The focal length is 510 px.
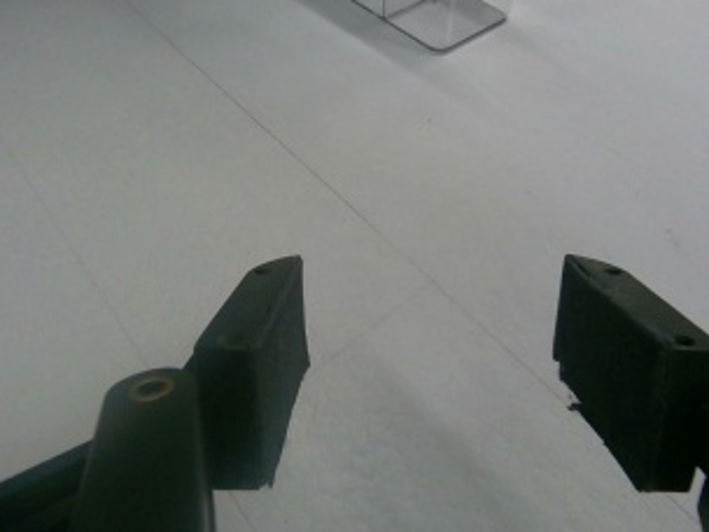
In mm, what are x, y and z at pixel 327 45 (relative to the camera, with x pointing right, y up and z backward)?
(-14, 116, -266)

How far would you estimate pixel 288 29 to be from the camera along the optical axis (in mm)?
275

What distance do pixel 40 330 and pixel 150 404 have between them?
0.451 feet

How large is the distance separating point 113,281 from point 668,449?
6.96 inches

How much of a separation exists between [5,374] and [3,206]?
7.6 cm

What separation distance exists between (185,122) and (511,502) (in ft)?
0.660

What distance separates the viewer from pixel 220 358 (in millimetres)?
71

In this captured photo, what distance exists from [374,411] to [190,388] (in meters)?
0.098

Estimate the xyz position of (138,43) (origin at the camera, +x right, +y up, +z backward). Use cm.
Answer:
(-11.2, 11.6, -27.1)

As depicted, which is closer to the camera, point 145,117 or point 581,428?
point 581,428

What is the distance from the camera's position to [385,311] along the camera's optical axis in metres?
0.176

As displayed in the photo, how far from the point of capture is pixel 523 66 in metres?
0.253

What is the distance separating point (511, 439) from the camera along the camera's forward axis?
0.150m

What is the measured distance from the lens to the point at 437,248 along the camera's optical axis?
19.0 centimetres

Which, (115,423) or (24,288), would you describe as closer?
(115,423)

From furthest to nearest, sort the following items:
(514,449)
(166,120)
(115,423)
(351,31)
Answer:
(351,31), (166,120), (514,449), (115,423)

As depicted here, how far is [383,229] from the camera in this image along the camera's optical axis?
196 mm

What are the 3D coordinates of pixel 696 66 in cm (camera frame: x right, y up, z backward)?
(17.8, 10.4, -25.1)

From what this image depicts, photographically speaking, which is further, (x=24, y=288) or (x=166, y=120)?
(x=166, y=120)

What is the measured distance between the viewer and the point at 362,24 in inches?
10.92

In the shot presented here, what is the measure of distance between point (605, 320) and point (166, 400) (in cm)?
6.7

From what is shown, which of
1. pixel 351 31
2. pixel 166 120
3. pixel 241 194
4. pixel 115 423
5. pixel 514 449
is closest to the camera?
pixel 115 423

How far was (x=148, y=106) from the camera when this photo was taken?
241mm
